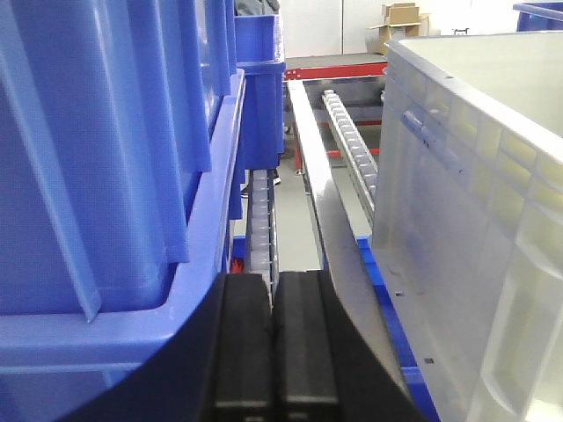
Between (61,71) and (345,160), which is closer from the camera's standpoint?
(61,71)

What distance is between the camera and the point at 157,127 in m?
0.197

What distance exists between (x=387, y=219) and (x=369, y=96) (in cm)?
81.9

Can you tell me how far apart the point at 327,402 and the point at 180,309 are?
5.41 inches

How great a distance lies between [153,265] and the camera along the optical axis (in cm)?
20.0

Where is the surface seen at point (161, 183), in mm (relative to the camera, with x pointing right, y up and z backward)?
(-51, 4, -203)

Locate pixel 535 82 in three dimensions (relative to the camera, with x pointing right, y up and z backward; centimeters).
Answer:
(25.1, 10.4, -41.6)

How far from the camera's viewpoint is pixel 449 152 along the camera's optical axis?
27.5cm

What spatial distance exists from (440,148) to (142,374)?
0.857 feet

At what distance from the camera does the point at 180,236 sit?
0.218 m

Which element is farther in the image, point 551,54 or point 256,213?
point 256,213

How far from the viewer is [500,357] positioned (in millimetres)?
235

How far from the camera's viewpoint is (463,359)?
11.32 inches

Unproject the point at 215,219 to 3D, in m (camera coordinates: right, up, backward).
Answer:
(-0.033, -0.016, -0.255)

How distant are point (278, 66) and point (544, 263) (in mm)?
511

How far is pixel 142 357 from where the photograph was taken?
183 millimetres

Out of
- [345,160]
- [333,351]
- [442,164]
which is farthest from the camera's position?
[345,160]

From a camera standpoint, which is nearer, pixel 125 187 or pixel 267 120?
pixel 125 187

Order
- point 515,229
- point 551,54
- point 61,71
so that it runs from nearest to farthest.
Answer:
point 61,71 → point 515,229 → point 551,54

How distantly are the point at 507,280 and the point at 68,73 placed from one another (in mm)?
220

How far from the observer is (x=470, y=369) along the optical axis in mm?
278

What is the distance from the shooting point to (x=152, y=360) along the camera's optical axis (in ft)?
0.252

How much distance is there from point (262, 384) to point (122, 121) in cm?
13.0
